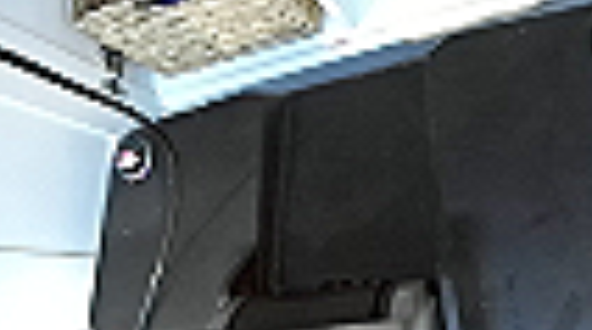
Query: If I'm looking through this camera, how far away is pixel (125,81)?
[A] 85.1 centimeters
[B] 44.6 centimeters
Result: A
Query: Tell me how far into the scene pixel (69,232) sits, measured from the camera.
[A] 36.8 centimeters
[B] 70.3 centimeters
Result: B
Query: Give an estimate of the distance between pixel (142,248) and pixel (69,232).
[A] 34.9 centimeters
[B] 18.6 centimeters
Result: B
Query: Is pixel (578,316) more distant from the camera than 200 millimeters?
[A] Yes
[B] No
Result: A
